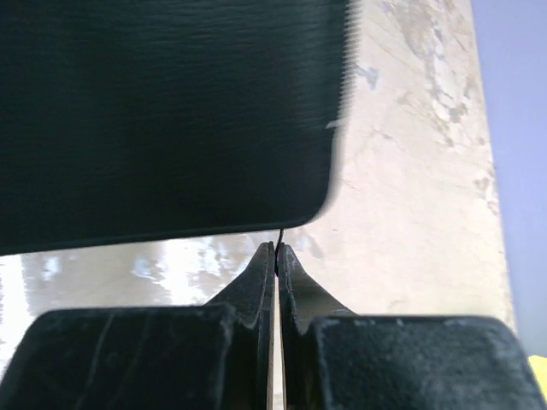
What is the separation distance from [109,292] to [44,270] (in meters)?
0.054

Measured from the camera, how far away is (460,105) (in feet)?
1.741

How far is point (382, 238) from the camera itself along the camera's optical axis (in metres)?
0.440

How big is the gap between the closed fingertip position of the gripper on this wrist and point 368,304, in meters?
0.313

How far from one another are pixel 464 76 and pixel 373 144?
0.241 m

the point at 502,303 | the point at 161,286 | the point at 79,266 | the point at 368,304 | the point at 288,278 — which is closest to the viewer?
the point at 288,278

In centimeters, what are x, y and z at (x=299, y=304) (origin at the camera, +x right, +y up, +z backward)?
(0.5, -2.2, -8.0)

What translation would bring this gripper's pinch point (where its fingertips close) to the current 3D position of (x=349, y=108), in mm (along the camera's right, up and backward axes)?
(89, 148, -280)

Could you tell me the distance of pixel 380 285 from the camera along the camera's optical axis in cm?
43.4

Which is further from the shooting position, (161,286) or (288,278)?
(161,286)

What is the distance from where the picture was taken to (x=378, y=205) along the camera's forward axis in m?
0.440

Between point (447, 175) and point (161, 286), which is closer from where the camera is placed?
point (161, 286)

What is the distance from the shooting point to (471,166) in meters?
0.534

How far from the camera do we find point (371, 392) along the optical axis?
0.029 m

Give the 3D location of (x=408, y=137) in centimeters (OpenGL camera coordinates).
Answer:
(18.2, 10.4, -47.4)

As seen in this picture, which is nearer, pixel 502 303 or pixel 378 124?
pixel 378 124

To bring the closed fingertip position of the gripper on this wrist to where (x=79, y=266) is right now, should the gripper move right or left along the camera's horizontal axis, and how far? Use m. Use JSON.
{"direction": "left", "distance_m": 0.172}

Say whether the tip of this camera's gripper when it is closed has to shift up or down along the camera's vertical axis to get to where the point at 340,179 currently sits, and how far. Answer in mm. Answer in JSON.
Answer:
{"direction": "up", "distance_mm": 56}

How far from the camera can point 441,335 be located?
0.032 m

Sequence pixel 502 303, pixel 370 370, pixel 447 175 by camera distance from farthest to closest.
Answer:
pixel 502 303, pixel 447 175, pixel 370 370

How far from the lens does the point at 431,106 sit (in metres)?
0.500

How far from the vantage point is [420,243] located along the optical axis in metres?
0.472

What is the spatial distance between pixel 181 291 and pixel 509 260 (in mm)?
537

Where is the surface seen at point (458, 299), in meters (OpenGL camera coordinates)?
(0.268, -0.134, -0.501)

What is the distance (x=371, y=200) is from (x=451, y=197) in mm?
160

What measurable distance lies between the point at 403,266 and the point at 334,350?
45.7 centimetres

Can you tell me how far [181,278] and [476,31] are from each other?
61.2 cm
